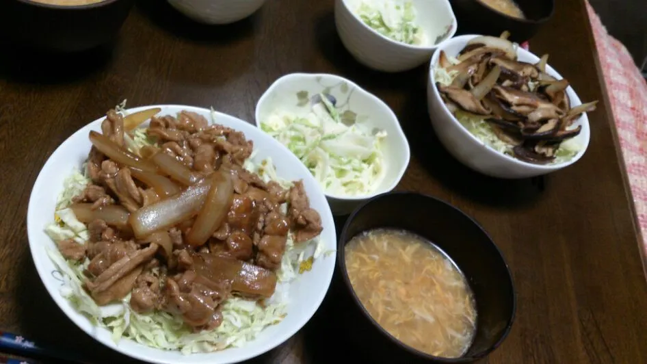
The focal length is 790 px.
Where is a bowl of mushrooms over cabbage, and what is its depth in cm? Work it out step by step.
Location: (504, 109)
Edges: (430, 63), (582, 154)
Span in the image = sqrt((582 - 430)^2 + (154 - 63)^2) = 177 px
Actual span: about 15.9 cm
Depth = focal length * actual span / span in the image = 790 * 15.9 / 177 = 71.0 cm
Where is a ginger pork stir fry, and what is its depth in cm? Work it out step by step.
Location: (182, 219)
Edges: (74, 198), (316, 235)
Span in the image = sqrt((316 - 74)^2 + (235 - 198)^2) = 245 px
Actual span: about 16.1 cm
Depth = focal length * actual span / span in the image = 790 * 16.1 / 245 = 51.9 cm
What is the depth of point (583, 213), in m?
0.733
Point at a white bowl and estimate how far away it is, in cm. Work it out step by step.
Location: (477, 147)
Edges: (427, 94), (569, 165)
Span in the image = sqrt((569 - 427)^2 + (165 - 94)^2) = 159 px
Actual span: about 13.9 cm
Depth = focal length * actual span / span in the image = 790 * 13.9 / 159 = 69.1 cm
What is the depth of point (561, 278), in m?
0.672
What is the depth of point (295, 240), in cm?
55.1
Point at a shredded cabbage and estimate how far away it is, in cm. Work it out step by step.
Location: (160, 321)
Edges: (51, 259), (287, 302)
Span in the image = sqrt((287 - 51)^2 + (302 - 259)^2) = 240 px
Actual span: about 15.2 cm
Depth = focal length * actual span / span in the image = 790 * 15.2 / 240 = 50.0 cm
